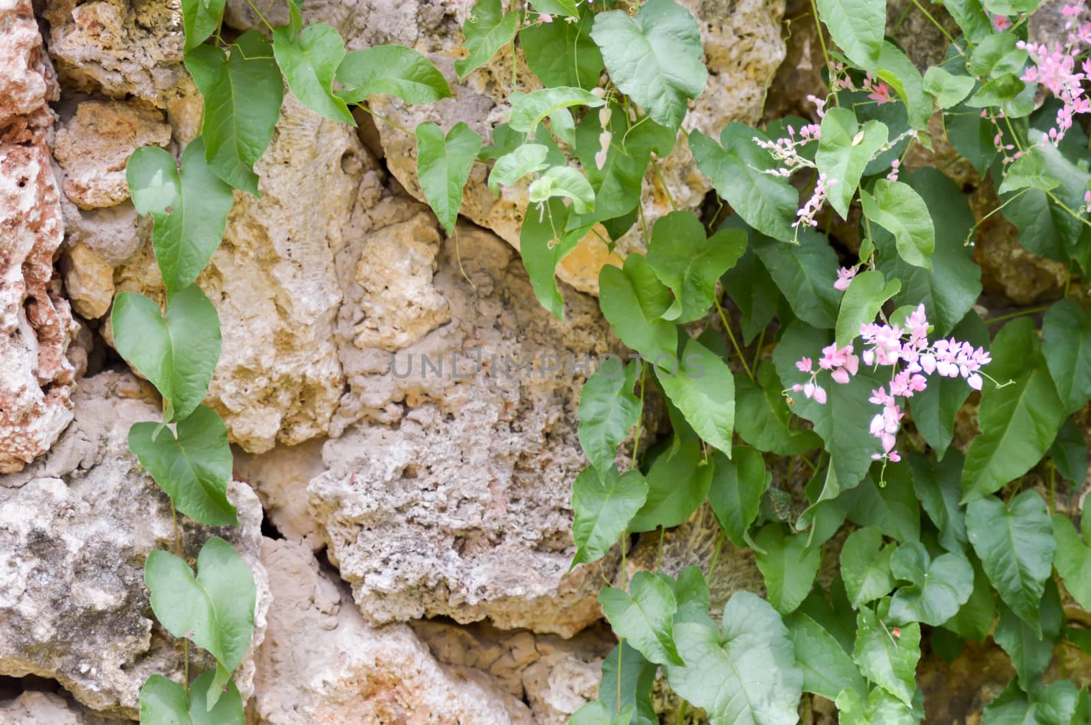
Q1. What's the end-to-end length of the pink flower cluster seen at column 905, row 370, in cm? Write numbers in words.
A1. Eleven centimetres.

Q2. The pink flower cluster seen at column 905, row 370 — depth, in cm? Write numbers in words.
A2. Seventy-nine centimetres.

